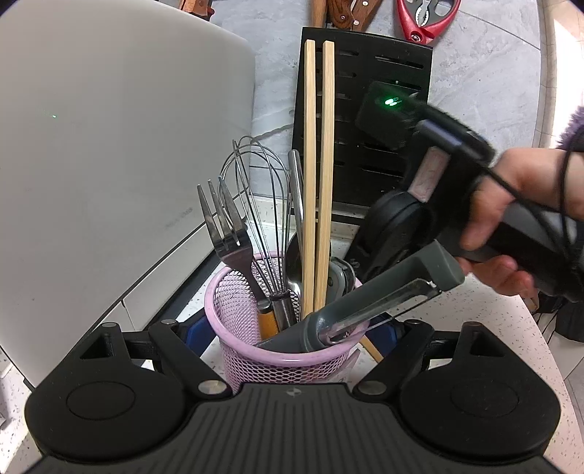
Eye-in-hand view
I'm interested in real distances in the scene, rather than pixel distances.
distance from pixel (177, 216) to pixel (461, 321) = 31.9 cm
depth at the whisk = 42.1 cm
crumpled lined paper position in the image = not in view
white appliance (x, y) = (109, 145)
